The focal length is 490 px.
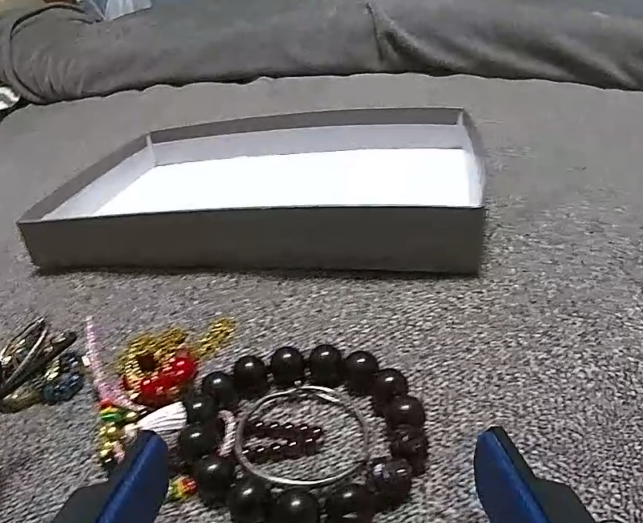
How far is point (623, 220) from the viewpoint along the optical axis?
0.265 metres

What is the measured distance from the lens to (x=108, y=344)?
222 millimetres

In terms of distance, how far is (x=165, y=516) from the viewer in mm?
135

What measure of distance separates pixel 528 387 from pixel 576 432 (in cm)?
2.7

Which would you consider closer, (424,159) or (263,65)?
(424,159)

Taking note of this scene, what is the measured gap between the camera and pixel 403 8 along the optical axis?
2.315 ft

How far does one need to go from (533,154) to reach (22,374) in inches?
15.30

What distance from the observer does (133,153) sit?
425 mm

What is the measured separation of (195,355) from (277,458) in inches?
2.71

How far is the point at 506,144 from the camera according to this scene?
0.403 meters

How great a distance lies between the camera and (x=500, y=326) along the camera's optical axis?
0.656 feet

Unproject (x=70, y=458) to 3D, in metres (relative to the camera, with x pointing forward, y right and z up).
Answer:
(0.156, -0.094, -0.071)

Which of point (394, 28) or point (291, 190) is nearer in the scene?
point (291, 190)

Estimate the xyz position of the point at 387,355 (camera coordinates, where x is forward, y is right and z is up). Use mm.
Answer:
(194, 27, -37)

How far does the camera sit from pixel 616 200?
291 millimetres

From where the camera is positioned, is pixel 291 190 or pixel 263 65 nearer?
pixel 291 190

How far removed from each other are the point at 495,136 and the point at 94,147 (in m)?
0.481

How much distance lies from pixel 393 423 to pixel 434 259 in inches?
3.98

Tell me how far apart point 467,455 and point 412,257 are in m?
0.112

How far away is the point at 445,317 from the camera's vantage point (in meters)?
0.211

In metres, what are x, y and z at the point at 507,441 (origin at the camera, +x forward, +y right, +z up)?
(0.101, 0.043, -0.040)

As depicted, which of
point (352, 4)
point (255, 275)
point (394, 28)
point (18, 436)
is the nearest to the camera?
point (18, 436)

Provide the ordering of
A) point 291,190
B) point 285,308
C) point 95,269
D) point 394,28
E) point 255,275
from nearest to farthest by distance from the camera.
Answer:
point 285,308 < point 255,275 < point 95,269 < point 291,190 < point 394,28
